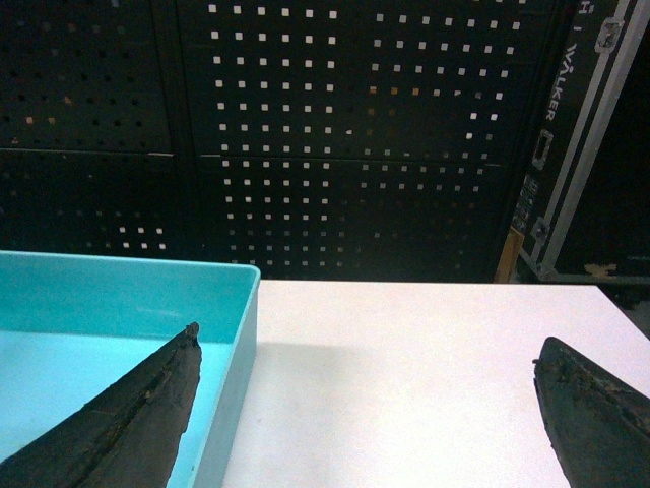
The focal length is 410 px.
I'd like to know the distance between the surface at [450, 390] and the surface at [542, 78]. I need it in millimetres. 573 mm
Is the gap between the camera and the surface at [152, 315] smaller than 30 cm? no
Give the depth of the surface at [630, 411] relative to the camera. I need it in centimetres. 7.3 cm
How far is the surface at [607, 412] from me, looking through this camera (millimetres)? 76 mm
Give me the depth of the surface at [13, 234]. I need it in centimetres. 81.0 cm
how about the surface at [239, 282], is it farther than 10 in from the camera yes
